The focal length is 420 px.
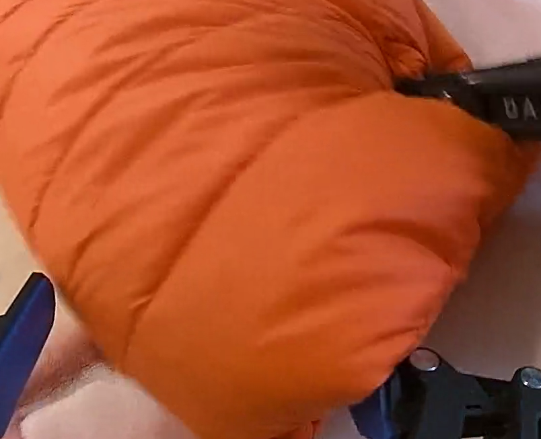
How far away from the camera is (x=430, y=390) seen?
0.247ft

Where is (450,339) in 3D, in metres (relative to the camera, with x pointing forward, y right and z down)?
(0.140, 0.068, 0.045)

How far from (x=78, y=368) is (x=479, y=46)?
0.291 metres

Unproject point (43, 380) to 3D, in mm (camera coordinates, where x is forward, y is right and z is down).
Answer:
(136, -85, 66)

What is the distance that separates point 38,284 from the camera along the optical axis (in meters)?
0.098

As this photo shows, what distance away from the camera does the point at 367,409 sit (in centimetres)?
8.6

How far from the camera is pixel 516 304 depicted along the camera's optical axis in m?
0.143

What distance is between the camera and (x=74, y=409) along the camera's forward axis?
13.0cm

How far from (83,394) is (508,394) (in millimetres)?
137

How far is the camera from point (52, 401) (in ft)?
0.434

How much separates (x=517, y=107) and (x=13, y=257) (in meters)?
0.223

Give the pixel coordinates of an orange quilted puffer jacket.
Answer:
(224, 136)

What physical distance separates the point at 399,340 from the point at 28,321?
85 millimetres

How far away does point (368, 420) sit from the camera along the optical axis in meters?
0.084

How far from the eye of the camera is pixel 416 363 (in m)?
0.084
